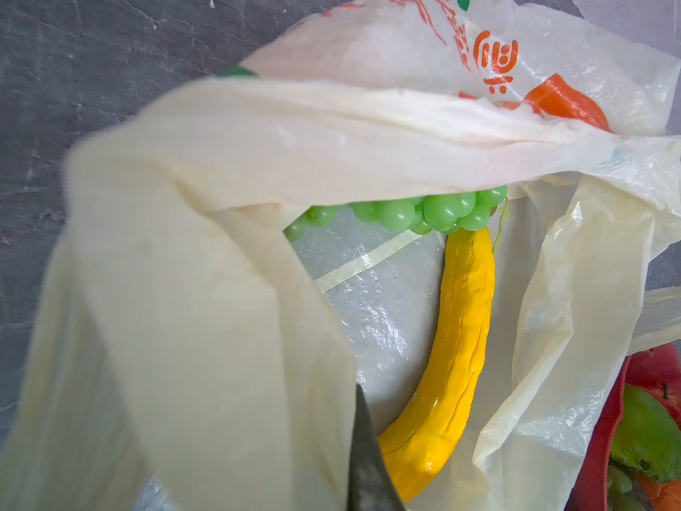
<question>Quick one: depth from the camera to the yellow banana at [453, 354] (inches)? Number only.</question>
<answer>6.7</answer>
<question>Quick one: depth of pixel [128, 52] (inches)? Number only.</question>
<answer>5.0</answer>
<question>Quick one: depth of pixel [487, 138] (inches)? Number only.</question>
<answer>2.9</answer>
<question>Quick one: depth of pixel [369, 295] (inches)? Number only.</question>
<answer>7.1</answer>
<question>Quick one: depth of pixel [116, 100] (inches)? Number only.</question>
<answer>4.9</answer>
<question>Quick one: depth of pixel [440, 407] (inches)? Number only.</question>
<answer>6.2</answer>
